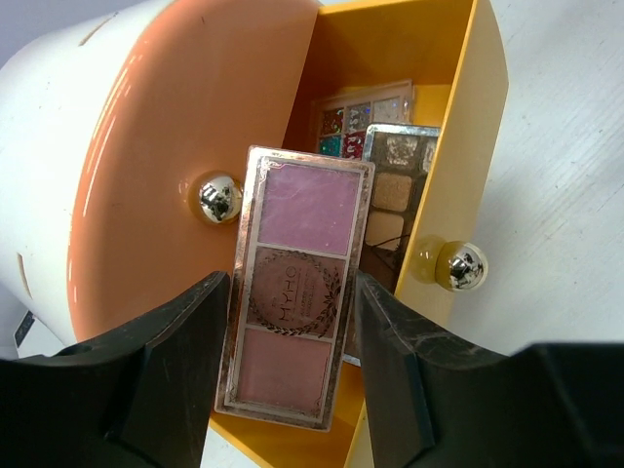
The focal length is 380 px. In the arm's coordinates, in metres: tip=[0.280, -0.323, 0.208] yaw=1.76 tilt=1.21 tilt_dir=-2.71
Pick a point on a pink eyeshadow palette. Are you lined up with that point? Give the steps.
Pink eyeshadow palette: pixel (297, 326)
Spot straight below the gripper: (290, 280)
Error right in the image ≈ 0.004 m
Error up in the image ≈ -0.017 m
Image right, in the arm's axes = (cos(yaw), sin(yaw)) = (cos(1.76), sin(1.76)) = (-0.188, 0.982)
Image up, in the arm's axes = (-sin(yaw), cos(yaw)) = (-0.982, -0.188)
Move = error right × image right + error up × image up = 0.004 × (-0.188, 0.982) + (-0.017) × (-0.982, -0.188) = (0.016, 0.007) m
Target = tip + move = (0.280, -0.323) + (0.016, 0.007) = (0.296, -0.316) m
Distance to move = √(0.016² + 0.007²) = 0.017 m
Lined up (within 0.02 m)? 0.017 < 0.02, so yes
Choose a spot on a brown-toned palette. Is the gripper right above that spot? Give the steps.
Brown-toned palette: pixel (396, 196)
Spot straight below the gripper: (290, 280)
Error right in the image ≈ 0.025 m
Error up in the image ≈ 0.048 m
Image right, in the arm's axes = (cos(yaw), sin(yaw)) = (cos(1.76), sin(1.76)) = (-0.188, 0.982)
Image up, in the arm's axes = (-sin(yaw), cos(yaw)) = (-0.982, -0.188)
Move = error right × image right + error up × image up = 0.025 × (-0.188, 0.982) + 0.048 × (-0.982, -0.188) = (-0.052, 0.016) m
Target = tip + move = (0.280, -0.323) + (-0.052, 0.016) = (0.228, -0.307) m
Distance to move = √((-0.052)² + 0.016²) = 0.054 m
Lined up (within 0.02 m)? 0.054 ≥ 0.02, so no
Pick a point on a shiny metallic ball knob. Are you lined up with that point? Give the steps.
Shiny metallic ball knob: pixel (459, 264)
Spot straight below the gripper: (290, 280)
Error right in the image ≈ 0.054 m
Error up in the image ≈ 0.008 m
Image right, in the arm's axes = (cos(yaw), sin(yaw)) = (cos(1.76), sin(1.76)) = (-0.188, 0.982)
Image up, in the arm's axes = (-sin(yaw), cos(yaw)) = (-0.982, -0.188)
Move = error right × image right + error up × image up = 0.054 × (-0.188, 0.982) + 0.008 × (-0.982, -0.188) = (-0.018, 0.052) m
Target = tip + move = (0.280, -0.323) + (-0.018, 0.052) = (0.262, -0.271) m
Distance to move = √((-0.018)² + 0.052²) = 0.055 m
Lined up (within 0.02 m)? 0.055 ≥ 0.02, so no
